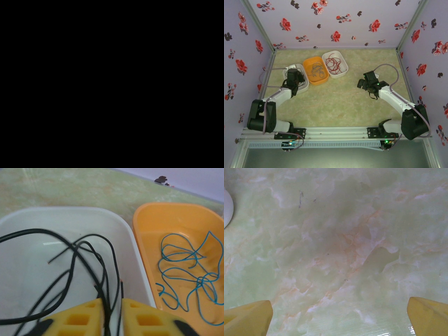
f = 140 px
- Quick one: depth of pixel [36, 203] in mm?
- 262 mm.
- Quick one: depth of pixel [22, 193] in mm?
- 269 mm.
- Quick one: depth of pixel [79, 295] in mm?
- 192 mm.
